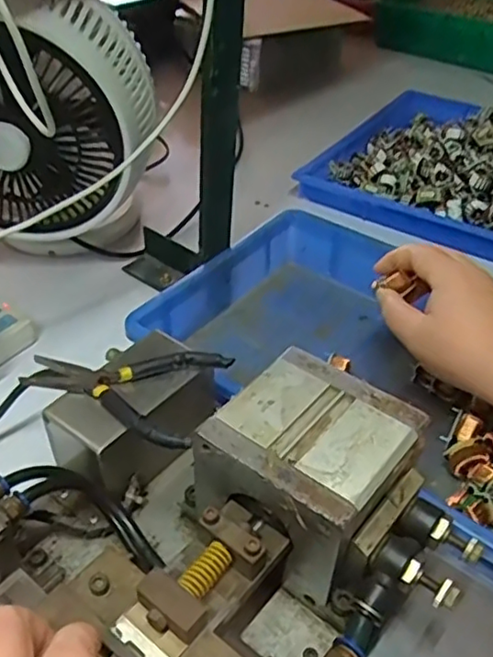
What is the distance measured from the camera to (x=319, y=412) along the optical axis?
34.5 cm

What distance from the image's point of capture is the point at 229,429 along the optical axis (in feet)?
1.090

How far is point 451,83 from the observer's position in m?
1.118

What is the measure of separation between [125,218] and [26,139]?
23.6 centimetres

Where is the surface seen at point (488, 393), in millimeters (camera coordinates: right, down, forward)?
(154, 42, 411)

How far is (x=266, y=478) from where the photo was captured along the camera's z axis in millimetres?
311

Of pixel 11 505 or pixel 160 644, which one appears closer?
pixel 160 644

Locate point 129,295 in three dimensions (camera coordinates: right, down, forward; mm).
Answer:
(-121, -34, 648)

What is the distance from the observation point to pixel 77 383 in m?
0.384

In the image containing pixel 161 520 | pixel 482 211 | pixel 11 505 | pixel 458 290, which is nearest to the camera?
pixel 11 505

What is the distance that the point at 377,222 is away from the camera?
0.747 meters

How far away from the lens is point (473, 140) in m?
0.798

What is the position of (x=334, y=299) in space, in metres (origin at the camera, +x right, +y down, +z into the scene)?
(0.088, -0.028, 0.640)

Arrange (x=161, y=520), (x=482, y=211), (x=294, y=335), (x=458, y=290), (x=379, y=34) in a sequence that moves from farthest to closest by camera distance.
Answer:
(x=379, y=34)
(x=482, y=211)
(x=294, y=335)
(x=458, y=290)
(x=161, y=520)

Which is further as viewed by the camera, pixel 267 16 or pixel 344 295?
pixel 267 16

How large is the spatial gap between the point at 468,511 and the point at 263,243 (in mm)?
320

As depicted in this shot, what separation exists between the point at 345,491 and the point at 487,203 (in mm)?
507

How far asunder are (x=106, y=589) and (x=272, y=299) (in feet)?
1.289

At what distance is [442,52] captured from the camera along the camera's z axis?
121.8 centimetres

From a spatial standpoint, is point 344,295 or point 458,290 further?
point 344,295

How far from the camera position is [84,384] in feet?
1.262

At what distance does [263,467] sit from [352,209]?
503 millimetres
